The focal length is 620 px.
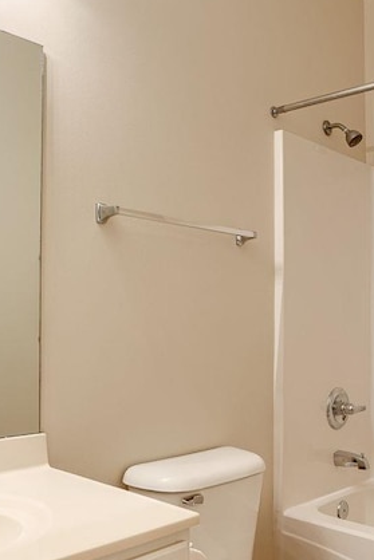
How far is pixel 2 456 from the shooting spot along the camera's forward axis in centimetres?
141

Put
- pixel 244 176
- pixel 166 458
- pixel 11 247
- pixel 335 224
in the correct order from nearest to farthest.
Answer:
pixel 11 247 < pixel 166 458 < pixel 244 176 < pixel 335 224

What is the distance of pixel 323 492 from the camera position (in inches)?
94.1

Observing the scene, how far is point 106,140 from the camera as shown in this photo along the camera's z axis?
1.73m

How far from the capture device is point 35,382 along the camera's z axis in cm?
151

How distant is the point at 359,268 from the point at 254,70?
38.7 inches

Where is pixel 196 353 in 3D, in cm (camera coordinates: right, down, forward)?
(3, 24, 197)

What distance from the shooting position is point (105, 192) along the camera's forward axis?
1716 millimetres

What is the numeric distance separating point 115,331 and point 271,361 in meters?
0.75

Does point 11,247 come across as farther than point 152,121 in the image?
No

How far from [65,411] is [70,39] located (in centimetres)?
97

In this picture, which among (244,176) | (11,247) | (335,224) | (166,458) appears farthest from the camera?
(335,224)

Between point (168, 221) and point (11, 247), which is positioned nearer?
point (11, 247)

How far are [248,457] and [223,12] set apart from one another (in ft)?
4.76

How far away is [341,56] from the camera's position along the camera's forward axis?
2724 mm

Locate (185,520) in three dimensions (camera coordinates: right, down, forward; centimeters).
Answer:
(0, 45, 112)

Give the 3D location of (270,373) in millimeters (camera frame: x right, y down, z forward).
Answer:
(302, 344, 2249)

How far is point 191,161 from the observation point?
1986mm

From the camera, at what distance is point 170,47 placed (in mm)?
1941

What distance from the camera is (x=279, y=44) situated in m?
2.36

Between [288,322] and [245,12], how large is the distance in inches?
43.0

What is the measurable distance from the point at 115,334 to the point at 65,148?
0.51 m

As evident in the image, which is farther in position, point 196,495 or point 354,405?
point 354,405
